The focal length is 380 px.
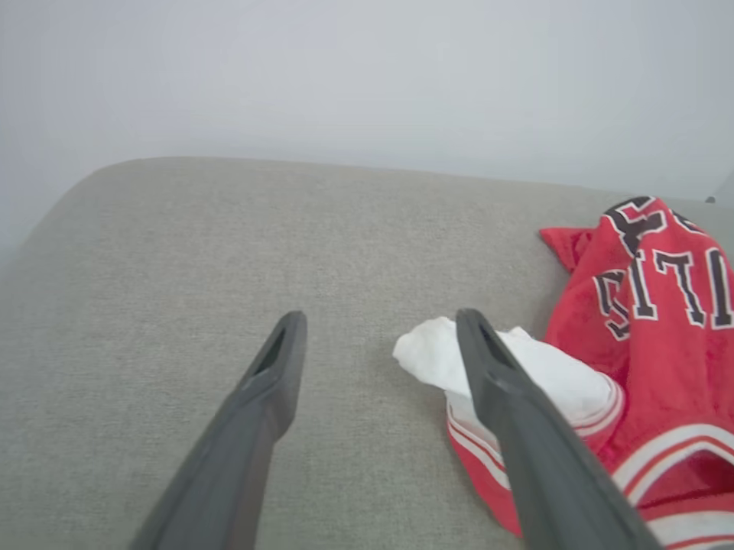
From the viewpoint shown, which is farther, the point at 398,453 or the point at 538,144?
the point at 538,144

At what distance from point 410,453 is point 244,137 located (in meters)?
0.51

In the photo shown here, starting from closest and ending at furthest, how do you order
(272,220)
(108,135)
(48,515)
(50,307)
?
1. (48,515)
2. (50,307)
3. (272,220)
4. (108,135)

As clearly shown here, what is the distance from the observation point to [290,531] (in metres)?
0.21

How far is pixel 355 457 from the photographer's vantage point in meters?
0.23

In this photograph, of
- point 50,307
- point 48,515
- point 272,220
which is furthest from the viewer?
point 272,220

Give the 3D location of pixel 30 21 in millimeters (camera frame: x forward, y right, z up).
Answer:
(443, -416, 313)

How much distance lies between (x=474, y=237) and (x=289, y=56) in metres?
0.35

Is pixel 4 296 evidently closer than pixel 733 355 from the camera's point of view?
No

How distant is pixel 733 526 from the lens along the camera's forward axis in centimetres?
21.4

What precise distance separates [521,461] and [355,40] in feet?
1.76

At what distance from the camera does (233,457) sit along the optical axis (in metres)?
0.06

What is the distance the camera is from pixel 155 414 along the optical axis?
0.24 m

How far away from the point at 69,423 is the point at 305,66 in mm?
467

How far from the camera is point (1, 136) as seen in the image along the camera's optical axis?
1.810ft

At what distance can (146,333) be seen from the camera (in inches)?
10.99

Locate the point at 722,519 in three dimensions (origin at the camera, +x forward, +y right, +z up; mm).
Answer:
(215, 224, -155)

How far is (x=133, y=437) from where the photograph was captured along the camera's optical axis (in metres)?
0.23

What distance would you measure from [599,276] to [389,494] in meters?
0.23

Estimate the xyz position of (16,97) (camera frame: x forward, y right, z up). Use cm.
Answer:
(51.1, -48.9, 24.8)

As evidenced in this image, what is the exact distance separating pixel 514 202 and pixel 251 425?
40.0 centimetres

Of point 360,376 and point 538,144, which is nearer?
point 360,376

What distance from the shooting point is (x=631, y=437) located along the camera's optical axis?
0.668ft
